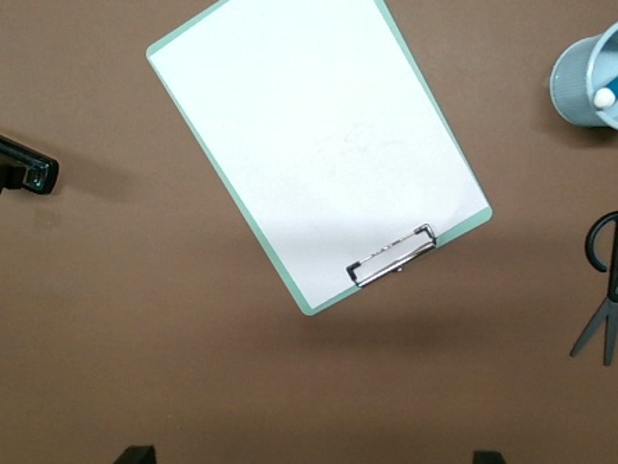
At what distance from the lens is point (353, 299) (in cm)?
56.1

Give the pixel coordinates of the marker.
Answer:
[615, 82]

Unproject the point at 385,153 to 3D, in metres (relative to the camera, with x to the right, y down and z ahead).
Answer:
(0.076, -0.077, 0.531)

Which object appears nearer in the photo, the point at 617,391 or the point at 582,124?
the point at 582,124

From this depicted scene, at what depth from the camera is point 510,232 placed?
53.0 centimetres

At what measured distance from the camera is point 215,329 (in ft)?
1.92

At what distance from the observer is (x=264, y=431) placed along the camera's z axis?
598 mm

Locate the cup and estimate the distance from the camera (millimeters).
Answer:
[571, 96], 454 millimeters

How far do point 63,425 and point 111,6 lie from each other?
456mm

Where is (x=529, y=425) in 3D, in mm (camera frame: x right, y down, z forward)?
(243, 213, 560)

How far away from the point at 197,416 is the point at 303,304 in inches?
7.12

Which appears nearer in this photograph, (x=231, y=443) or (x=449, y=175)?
(x=449, y=175)

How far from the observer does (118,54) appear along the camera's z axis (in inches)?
21.64

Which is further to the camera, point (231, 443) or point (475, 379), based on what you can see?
point (231, 443)

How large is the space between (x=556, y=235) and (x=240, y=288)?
329mm

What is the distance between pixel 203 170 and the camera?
0.56 metres

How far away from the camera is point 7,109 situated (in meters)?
0.57

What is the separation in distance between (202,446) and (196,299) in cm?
17.5

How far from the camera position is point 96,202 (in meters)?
0.58
